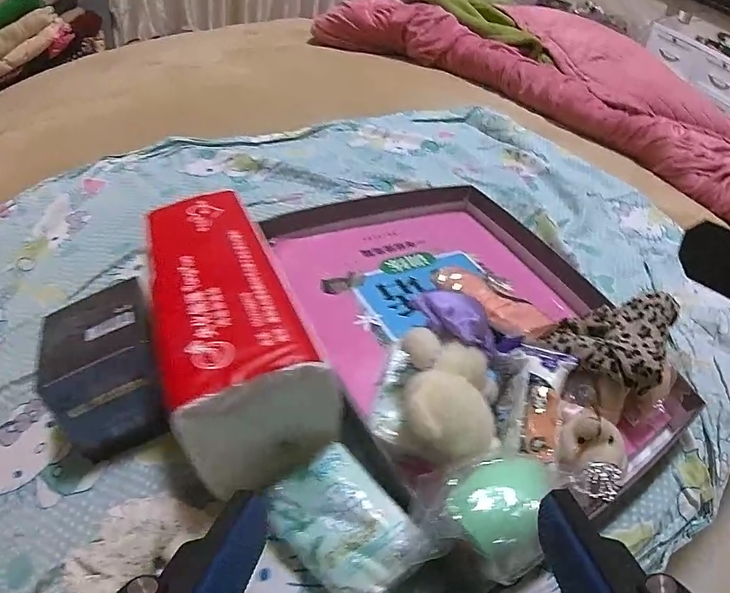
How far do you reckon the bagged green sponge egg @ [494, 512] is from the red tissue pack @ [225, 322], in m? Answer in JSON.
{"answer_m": 0.142}
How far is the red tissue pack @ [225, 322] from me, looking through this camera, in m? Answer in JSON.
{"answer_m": 0.196}
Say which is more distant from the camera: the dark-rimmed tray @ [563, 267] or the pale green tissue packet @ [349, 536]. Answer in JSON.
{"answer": "dark-rimmed tray"}
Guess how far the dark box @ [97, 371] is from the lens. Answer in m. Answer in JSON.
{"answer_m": 0.205}
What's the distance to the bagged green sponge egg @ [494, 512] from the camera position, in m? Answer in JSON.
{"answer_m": 0.153}
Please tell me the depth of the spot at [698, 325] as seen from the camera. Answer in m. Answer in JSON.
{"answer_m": 0.343}
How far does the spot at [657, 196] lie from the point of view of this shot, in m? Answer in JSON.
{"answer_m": 0.572}
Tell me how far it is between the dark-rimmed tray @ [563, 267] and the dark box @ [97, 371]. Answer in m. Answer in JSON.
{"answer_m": 0.347}
